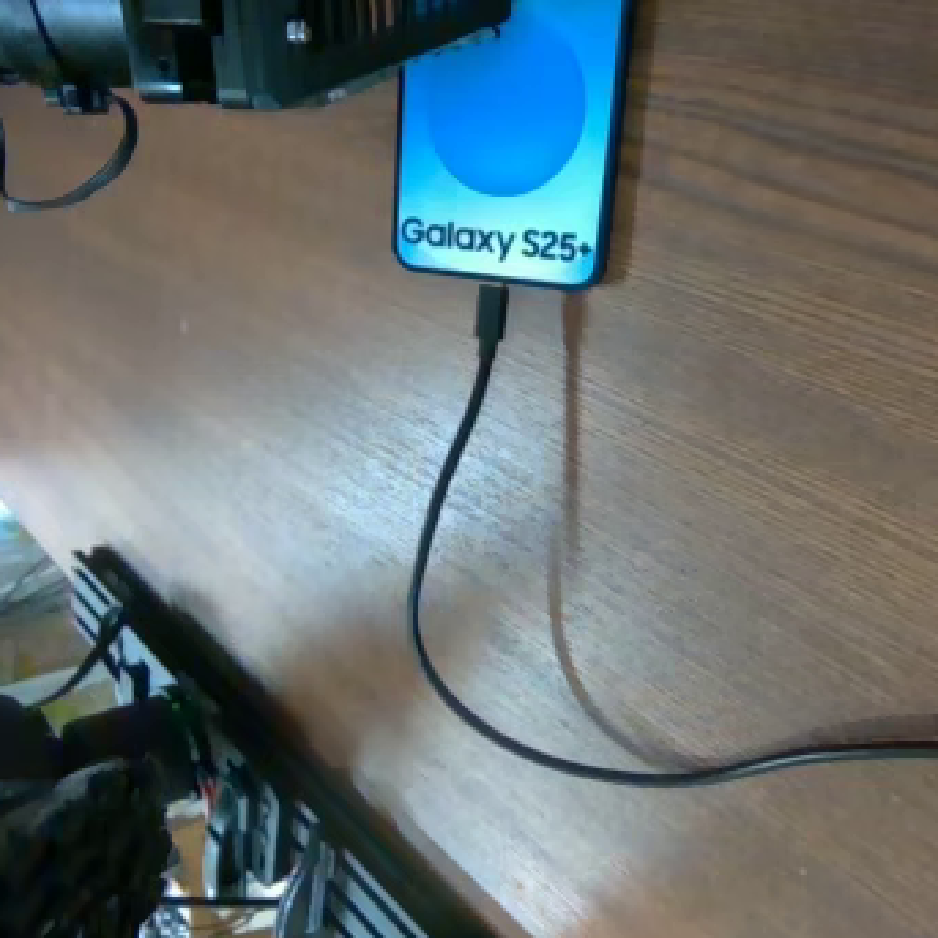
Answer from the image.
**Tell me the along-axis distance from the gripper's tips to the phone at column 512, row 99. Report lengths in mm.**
243 mm

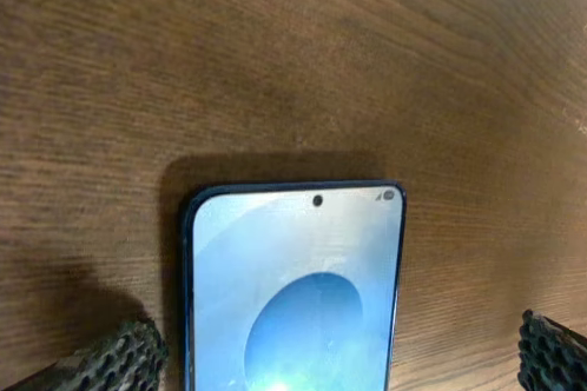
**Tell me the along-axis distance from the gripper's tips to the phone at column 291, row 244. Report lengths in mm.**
22 mm

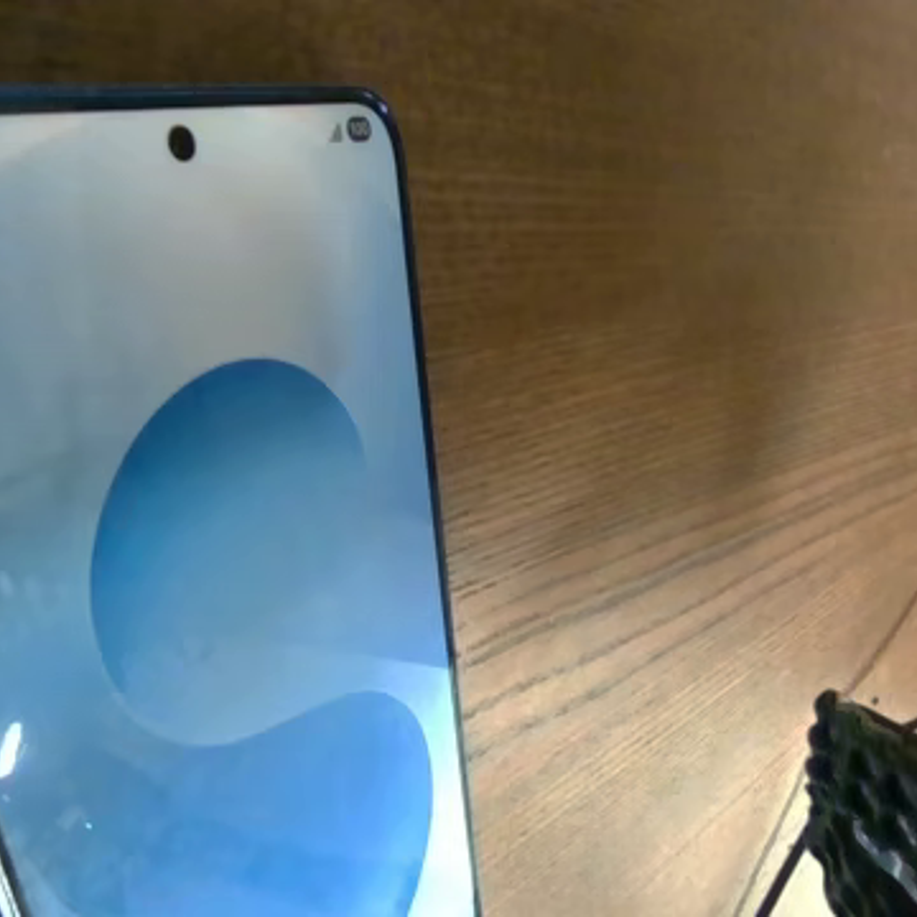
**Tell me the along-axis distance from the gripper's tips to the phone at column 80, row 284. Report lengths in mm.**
12 mm

